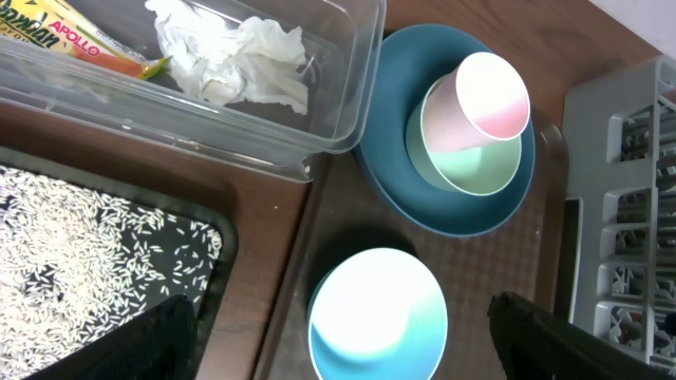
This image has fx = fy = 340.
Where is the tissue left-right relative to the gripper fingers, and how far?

Left by 8.1 cm

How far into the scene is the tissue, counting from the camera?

27.0 cm

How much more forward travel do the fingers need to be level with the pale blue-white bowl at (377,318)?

15.6 cm

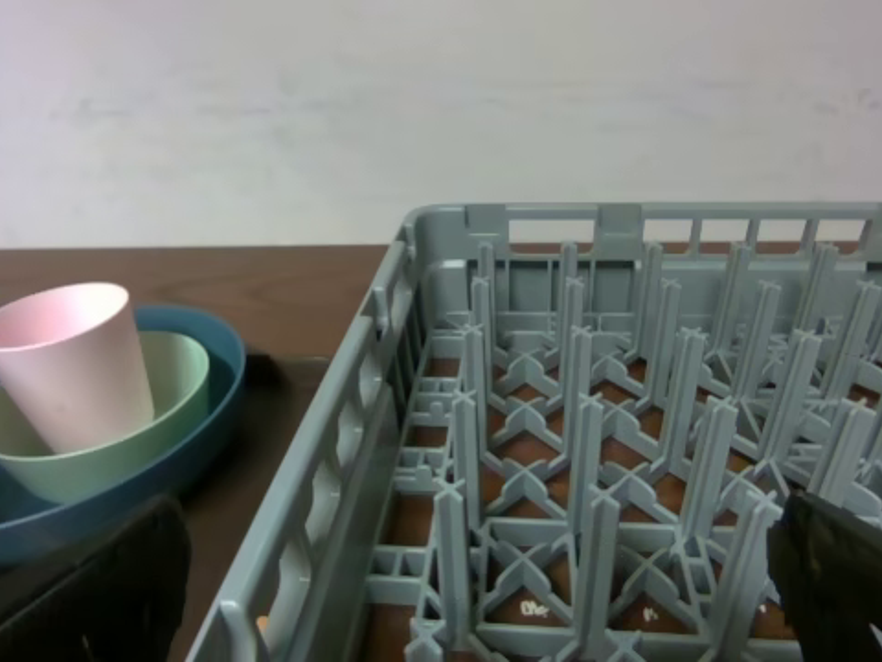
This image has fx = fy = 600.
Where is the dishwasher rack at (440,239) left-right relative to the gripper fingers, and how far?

Left by 2.4 cm

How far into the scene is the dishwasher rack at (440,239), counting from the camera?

43.0 cm

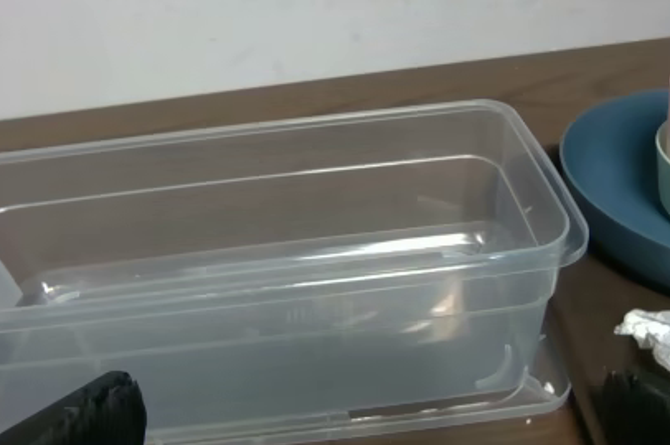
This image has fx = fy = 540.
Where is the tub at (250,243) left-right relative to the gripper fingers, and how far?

Left by 8.2 cm

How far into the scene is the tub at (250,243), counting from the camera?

36.9 cm

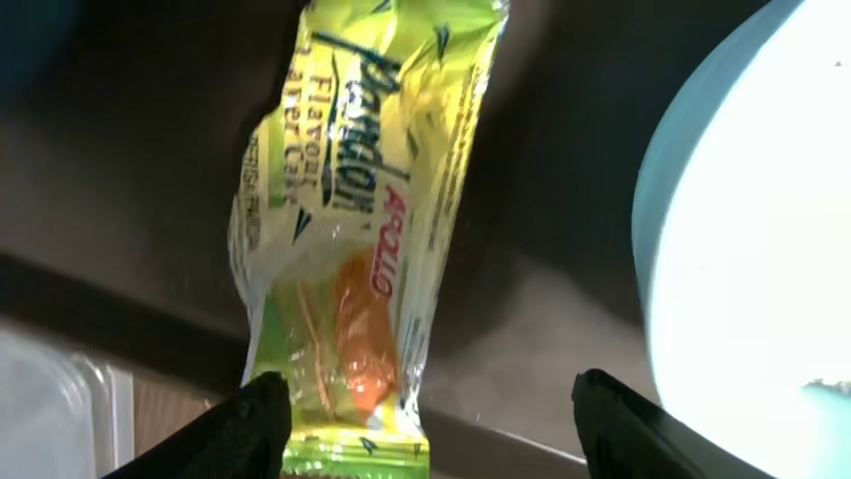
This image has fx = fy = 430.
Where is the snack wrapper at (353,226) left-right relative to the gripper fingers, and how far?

Left by 1.7 cm

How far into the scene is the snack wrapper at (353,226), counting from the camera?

10.3 cm

